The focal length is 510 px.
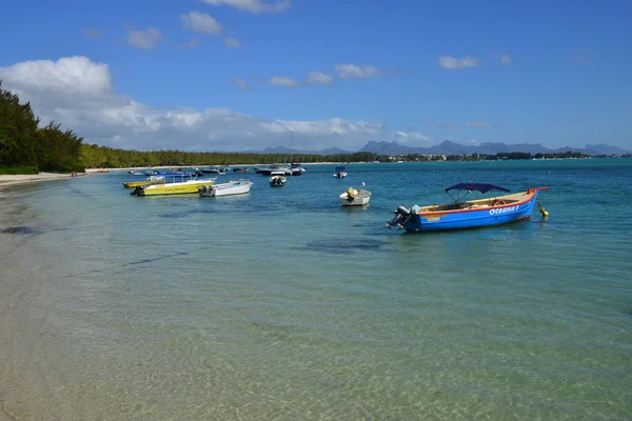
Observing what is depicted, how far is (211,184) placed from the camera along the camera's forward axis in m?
64.4

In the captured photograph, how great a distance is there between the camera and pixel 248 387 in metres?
8.05

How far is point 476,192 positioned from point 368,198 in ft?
57.8

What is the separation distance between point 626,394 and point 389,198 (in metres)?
44.7

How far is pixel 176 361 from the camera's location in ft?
29.8

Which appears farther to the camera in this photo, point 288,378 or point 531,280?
point 531,280

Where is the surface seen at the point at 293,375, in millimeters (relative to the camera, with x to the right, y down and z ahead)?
(-374, 2724, 8508)

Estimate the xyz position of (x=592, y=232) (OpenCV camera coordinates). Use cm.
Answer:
(1356, 106, 2525)

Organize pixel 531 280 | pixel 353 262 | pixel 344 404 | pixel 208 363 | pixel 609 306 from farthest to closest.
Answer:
1. pixel 353 262
2. pixel 531 280
3. pixel 609 306
4. pixel 208 363
5. pixel 344 404

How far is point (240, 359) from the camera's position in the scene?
914 cm

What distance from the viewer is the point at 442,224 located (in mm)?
25359

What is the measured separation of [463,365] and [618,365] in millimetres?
2636

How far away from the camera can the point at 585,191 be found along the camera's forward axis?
56.4 m

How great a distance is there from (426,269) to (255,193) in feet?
158

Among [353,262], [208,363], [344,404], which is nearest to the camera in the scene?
[344,404]

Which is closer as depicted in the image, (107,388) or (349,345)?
(107,388)

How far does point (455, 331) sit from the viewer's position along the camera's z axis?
10.6 meters

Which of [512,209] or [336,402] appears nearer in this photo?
[336,402]

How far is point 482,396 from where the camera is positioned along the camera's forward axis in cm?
773

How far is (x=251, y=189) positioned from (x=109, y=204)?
2682 centimetres

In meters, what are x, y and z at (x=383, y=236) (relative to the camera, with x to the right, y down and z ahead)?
(3.28, 1.25, 24.88)

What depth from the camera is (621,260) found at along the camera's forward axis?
1781 cm

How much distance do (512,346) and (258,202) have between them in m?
39.6
